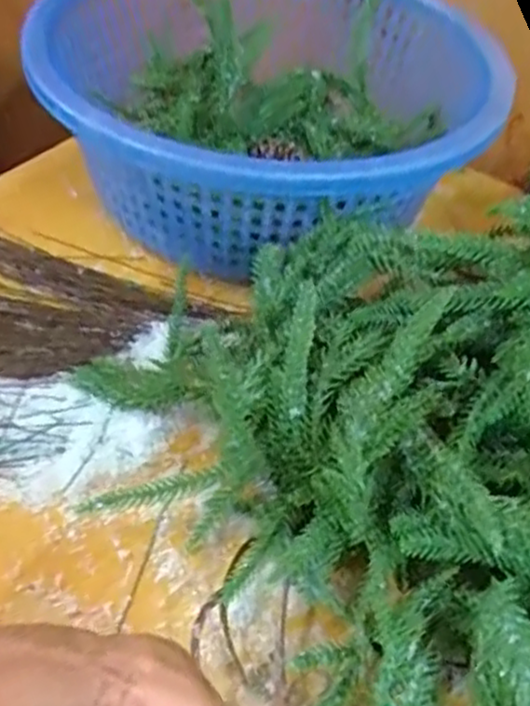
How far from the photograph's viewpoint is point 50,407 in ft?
1.175

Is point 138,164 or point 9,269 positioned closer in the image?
point 138,164

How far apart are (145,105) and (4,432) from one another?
0.831 feet

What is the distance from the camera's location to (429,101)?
0.469m

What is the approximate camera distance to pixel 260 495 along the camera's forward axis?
329 millimetres

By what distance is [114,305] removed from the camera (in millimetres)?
417

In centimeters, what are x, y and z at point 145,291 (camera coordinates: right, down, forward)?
(-6.9, -3.6, 42.9)

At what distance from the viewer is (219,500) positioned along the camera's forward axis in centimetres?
33.3

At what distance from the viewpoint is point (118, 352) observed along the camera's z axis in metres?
0.387

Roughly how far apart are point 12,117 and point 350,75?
0.563 m

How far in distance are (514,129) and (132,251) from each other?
296mm

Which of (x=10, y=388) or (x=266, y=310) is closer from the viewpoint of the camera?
(x=266, y=310)

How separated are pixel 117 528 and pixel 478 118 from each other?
0.277 metres

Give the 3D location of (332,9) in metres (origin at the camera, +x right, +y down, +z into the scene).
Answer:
(0.050, -0.256, 0.554)

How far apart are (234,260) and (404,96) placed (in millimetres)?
162

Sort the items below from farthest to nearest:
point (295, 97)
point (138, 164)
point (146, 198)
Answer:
point (295, 97) → point (146, 198) → point (138, 164)

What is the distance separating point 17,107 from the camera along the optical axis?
0.907 meters

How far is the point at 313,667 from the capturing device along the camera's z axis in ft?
0.904

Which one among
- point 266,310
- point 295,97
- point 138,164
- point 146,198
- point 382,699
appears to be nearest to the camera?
point 382,699

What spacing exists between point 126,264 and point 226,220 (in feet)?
0.292

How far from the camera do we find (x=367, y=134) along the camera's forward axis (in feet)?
1.468

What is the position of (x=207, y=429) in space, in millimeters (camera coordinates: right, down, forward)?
(-29, 38, 370)

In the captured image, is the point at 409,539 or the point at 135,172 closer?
the point at 409,539
